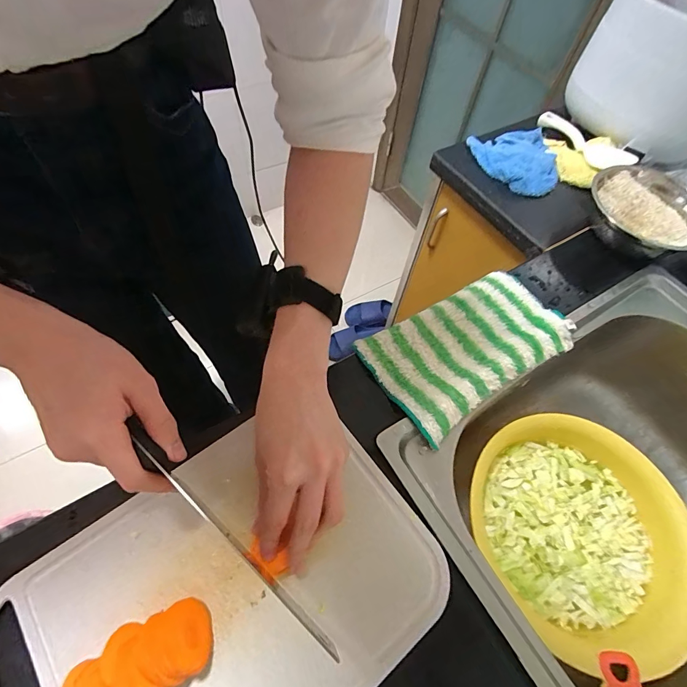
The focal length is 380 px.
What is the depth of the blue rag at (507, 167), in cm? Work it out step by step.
Endpoints: (471, 154), (554, 154)
True span ~ 14.1 cm
Span in the image = 554 - 471 = 83 px
Depth = focal length * true span / span in the image = 380 * 14.1 / 83 = 64.6 cm
